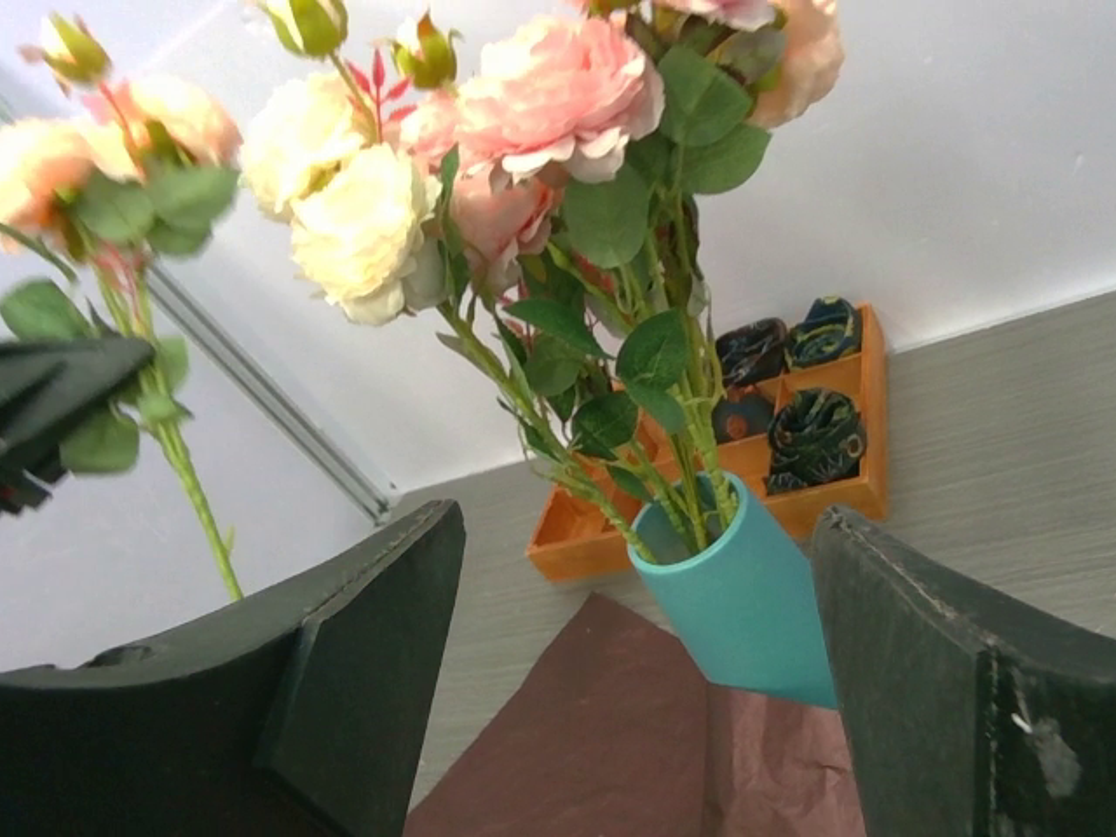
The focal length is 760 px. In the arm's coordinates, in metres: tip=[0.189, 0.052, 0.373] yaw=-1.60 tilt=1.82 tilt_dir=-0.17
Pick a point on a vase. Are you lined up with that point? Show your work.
Vase: pixel (734, 593)
Spot straight below the gripper: below the image
Offset right in the image ≈ -0.042 m
Offset up in the image ≈ 0.147 m
Image right, in the arm's axes = (cos(yaw), sin(yaw)) = (cos(-1.60), sin(-1.60)) = (-0.029, -1.000)
Image up, in the arm's axes = (-sin(yaw), cos(yaw)) = (1.000, -0.029)
Move = offset right × image right + offset up × image up = -0.042 × (-0.029, -1.000) + 0.147 × (1.000, -0.029) = (0.148, 0.038) m
Goal = tip + move = (0.189, 0.052) + (0.148, 0.038) = (0.337, 0.090) m
Length of the move = √(0.148² + 0.038²) = 0.153 m
Lined up (within 0.02 m)? 0.153 ≥ 0.02, so no
